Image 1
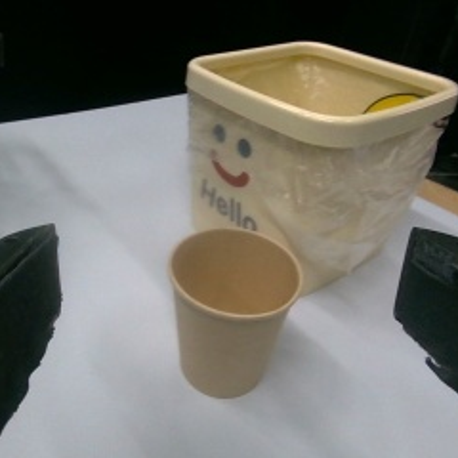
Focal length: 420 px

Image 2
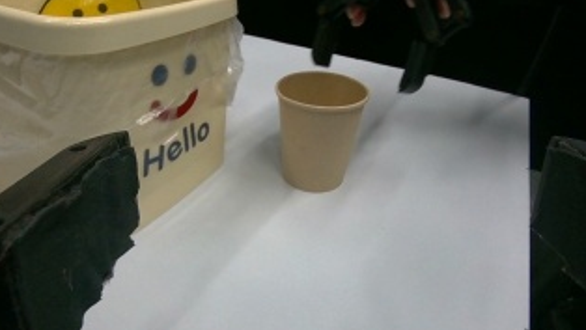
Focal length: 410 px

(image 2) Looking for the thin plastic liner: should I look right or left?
Left
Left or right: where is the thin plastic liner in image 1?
Right
